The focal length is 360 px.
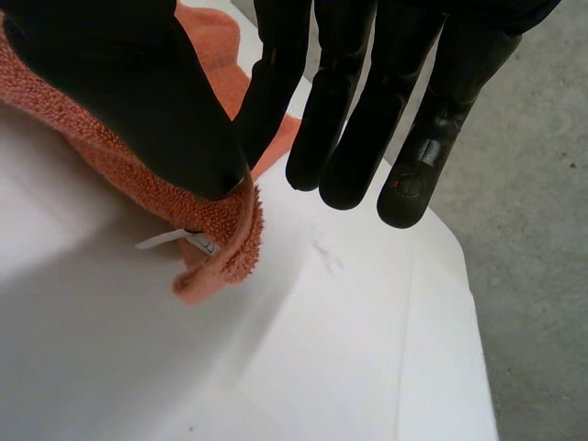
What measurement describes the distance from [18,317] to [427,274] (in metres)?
0.419

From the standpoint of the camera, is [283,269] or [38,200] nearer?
[38,200]

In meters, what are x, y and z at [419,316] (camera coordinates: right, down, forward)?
(0.131, 0.101, 0.369)

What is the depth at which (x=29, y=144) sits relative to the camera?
19.3 cm

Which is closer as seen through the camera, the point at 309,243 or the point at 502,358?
the point at 309,243

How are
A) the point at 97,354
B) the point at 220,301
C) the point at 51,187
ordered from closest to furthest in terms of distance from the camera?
1. the point at 97,354
2. the point at 51,187
3. the point at 220,301

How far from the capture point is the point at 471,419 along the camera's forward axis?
0.316 metres

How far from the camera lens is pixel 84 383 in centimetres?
14.4

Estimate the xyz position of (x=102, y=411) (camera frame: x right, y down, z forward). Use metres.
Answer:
(-0.075, 0.077, 0.143)

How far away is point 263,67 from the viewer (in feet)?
0.453

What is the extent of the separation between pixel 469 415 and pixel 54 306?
1.099ft

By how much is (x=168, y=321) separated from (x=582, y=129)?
64.5 centimetres

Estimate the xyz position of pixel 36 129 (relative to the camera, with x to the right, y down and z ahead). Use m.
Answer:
(-0.143, -0.050, 0.201)

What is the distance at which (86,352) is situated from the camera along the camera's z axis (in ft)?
0.496

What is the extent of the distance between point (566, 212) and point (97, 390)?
70.4 centimetres

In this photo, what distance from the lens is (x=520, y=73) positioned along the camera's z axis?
0.540 meters

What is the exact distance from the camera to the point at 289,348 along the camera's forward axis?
228mm

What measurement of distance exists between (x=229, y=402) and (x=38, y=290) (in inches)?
4.01

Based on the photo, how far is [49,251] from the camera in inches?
6.53

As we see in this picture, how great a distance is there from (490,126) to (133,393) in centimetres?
62.1

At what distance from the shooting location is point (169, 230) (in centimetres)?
22.1

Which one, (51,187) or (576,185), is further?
(576,185)

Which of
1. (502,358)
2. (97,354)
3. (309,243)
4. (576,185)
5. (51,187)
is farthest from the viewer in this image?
(502,358)
